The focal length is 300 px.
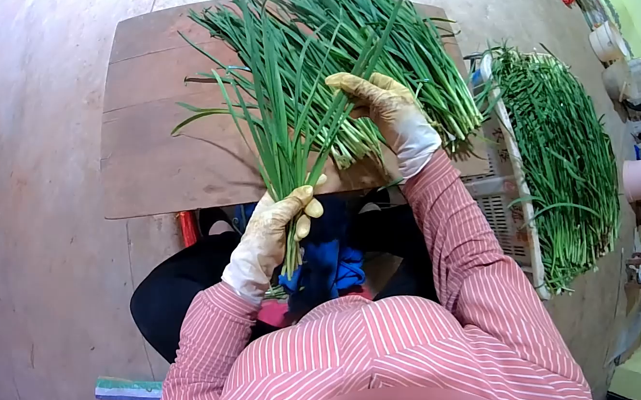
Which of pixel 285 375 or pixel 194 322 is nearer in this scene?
pixel 285 375

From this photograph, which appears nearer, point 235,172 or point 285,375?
point 285,375

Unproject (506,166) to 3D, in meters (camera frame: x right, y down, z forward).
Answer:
(0.469, -0.083, 0.637)

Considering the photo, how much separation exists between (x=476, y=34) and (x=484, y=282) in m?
1.272

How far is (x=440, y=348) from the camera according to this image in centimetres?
21.7

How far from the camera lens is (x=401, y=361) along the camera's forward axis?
21.5 cm

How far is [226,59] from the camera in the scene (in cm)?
48.3

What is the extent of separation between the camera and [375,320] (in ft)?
0.891

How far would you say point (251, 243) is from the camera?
0.348 metres

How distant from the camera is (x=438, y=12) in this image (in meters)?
0.592

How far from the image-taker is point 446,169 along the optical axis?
332 mm

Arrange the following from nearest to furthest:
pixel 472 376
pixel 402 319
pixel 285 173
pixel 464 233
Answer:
1. pixel 472 376
2. pixel 402 319
3. pixel 464 233
4. pixel 285 173

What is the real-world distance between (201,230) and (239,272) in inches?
19.14

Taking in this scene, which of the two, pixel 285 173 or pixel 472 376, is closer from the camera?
pixel 472 376

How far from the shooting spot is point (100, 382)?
66.4 centimetres

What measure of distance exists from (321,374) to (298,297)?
0.458m

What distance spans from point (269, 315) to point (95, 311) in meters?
0.647

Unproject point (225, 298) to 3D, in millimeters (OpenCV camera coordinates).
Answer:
(-118, 123, 340)

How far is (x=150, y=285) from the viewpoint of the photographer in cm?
37.1

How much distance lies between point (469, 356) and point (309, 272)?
48.5 centimetres

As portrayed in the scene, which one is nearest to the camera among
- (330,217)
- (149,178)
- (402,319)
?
(402,319)

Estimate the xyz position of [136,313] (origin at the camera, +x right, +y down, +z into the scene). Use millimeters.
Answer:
(-267, 165, 344)

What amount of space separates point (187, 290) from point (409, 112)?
0.375 m
